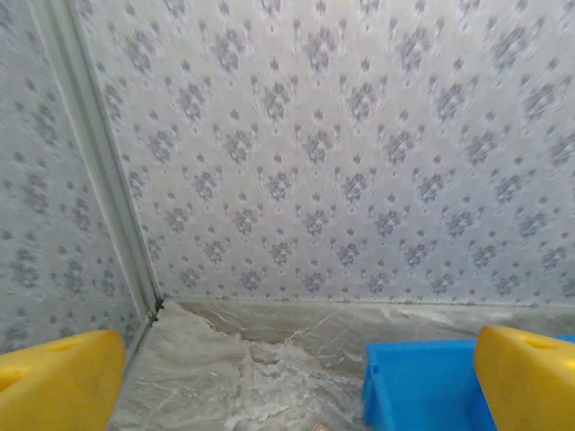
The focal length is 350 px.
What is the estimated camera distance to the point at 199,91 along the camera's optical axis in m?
0.47

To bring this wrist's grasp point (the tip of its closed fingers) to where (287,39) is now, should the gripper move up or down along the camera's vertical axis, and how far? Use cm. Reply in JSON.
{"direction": "up", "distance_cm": 25.6}

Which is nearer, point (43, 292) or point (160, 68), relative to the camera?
point (43, 292)

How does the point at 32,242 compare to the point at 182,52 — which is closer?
the point at 32,242

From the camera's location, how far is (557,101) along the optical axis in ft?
1.51

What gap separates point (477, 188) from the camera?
532 millimetres

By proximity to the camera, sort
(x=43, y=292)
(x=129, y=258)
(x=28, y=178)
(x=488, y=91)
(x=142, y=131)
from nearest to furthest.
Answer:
(x=28, y=178) < (x=43, y=292) < (x=488, y=91) < (x=142, y=131) < (x=129, y=258)

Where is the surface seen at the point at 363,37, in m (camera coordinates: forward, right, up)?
(0.432, 0.088, 0.221)

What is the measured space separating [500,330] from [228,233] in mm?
536

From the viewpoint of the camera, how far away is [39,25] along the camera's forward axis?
0.40m

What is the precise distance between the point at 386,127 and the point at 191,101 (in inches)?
10.72

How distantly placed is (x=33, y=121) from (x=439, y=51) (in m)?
0.49

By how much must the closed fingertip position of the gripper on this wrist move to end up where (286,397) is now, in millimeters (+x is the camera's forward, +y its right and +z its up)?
(401, -10, -221)

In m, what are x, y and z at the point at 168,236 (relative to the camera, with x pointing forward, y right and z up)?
(0.607, -0.213, -0.035)

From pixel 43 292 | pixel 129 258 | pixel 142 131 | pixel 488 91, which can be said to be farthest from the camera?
pixel 129 258

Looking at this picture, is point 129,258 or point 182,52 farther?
point 129,258

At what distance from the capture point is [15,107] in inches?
14.71

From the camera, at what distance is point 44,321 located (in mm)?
421

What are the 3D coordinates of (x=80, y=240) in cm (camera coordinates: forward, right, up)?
(48.6, -29.4, -3.3)

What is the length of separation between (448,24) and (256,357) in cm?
53.1

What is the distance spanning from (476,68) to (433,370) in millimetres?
389

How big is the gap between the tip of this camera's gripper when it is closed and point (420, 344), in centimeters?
39.8

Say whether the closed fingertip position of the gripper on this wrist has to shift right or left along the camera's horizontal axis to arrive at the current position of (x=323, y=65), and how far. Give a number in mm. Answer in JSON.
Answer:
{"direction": "right", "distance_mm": 40}

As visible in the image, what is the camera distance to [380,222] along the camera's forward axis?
22.48 inches

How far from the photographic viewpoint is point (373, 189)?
1.774 feet

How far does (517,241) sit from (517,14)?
13.52 inches

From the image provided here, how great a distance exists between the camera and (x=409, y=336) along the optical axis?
581 millimetres
